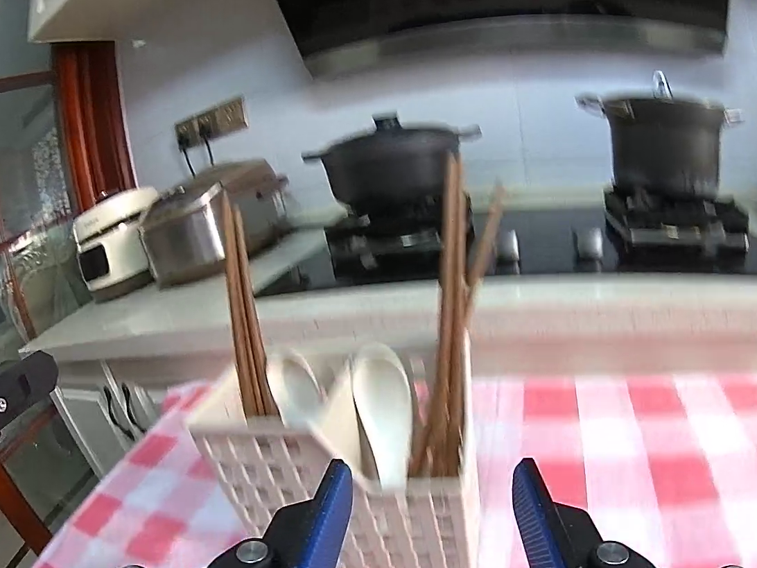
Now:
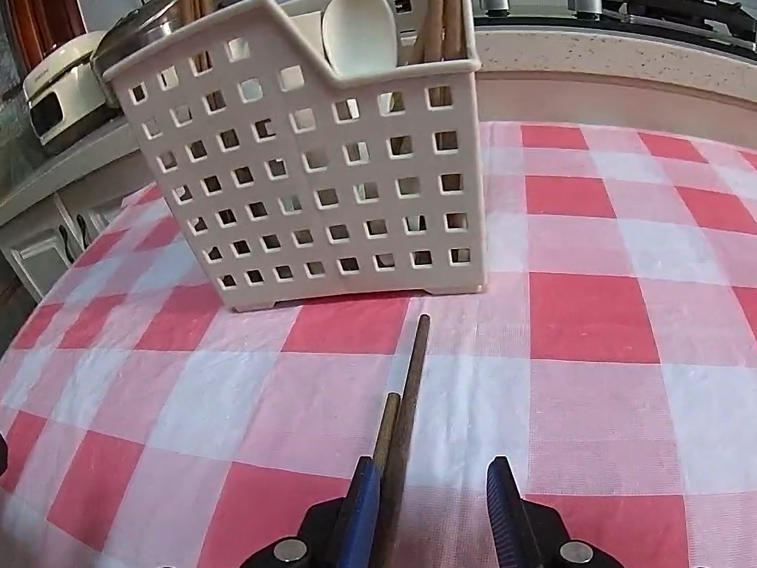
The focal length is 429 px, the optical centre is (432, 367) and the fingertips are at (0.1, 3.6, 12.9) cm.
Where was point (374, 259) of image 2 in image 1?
out of view
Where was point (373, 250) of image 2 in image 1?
out of view
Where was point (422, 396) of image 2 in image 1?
out of view
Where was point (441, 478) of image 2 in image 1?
out of view
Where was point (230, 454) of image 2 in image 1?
out of view
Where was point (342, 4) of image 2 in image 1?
[367, 368]
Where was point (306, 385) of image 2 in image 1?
out of view
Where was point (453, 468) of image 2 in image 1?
out of view
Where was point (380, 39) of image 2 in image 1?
[397, 407]
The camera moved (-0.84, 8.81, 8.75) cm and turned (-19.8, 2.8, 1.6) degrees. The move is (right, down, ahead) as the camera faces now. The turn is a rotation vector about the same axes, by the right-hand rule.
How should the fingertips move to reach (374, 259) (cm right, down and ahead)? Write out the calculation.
Match in image 1: out of view, so can't triangulate
Depth ≈ 18.7 cm
Right of the camera = (x - centre x) * depth / focal length = (374 - 432) * 18.7 / 429 = -2.5 cm
Down from the camera = (y - centre y) * depth / focal length = (259 - 367) * 18.7 / 429 = -4.7 cm
Offset = (right, down, depth) - fingertips = (-2.5, -4.7, 18.7) - (0.1, 3.6, 12.9) = (-2.6, -8.3, 5.8) cm
Would the fingertips close on that exact spot? no
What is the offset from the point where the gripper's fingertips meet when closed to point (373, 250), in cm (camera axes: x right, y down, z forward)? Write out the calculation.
Match in image 1: out of view, so can't triangulate
Depth ≈ 18.3 cm
Right of the camera = (x - centre x) * depth / focal length = (373 - 432) * 18.3 / 429 = -2.5 cm
Down from the camera = (y - centre y) * depth / focal length = (250 - 367) * 18.3 / 429 = -5.0 cm
Offset = (right, down, depth) - fingertips = (-2.5, -5.0, 18.3) - (0.1, 3.6, 12.9) = (-2.6, -8.6, 5.4) cm
Would the fingertips close on that exact spot? no
